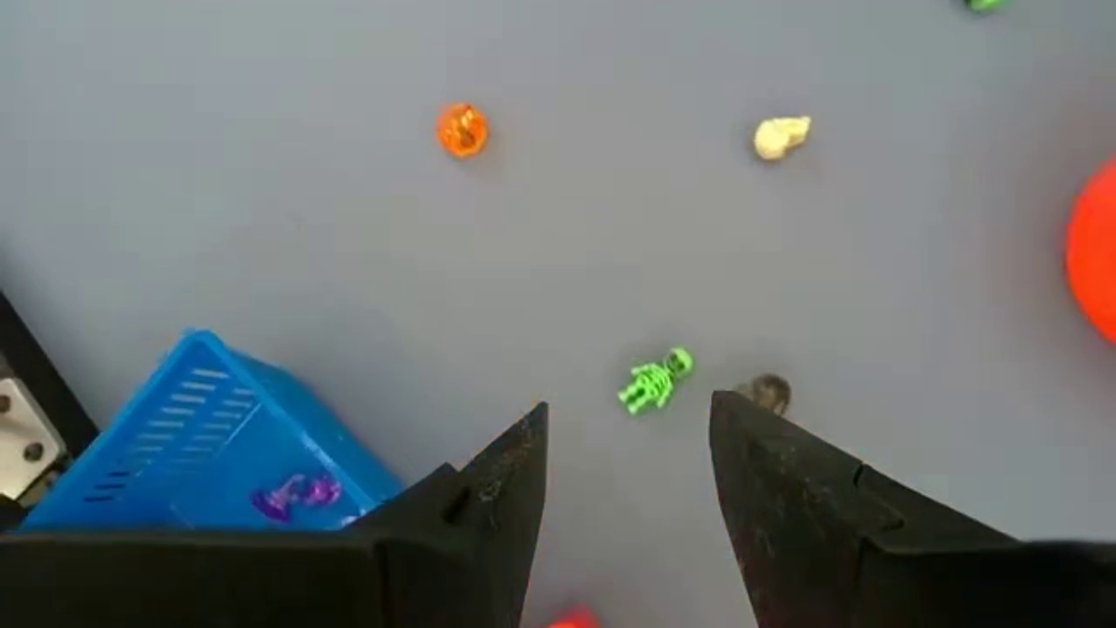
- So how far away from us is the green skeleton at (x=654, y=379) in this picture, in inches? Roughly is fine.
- about 9 in
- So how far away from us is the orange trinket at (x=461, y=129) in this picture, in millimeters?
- about 263 mm
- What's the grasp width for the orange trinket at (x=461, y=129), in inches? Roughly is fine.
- about 1 in
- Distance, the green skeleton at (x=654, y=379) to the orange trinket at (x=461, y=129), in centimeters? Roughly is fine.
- about 14 cm
